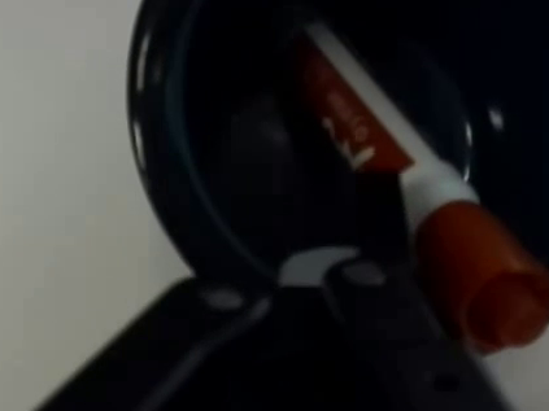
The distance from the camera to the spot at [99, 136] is 26.4 centimeters.
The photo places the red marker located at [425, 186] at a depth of 17.7 centimeters.
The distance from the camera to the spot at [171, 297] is 12.1 centimeters.
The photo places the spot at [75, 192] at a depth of 26.2 centimeters.
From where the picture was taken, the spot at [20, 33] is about 26.5 centimeters away.
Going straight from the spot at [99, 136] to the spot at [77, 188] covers 1.5 centimeters.
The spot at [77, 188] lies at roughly 26.2 centimeters from the camera.
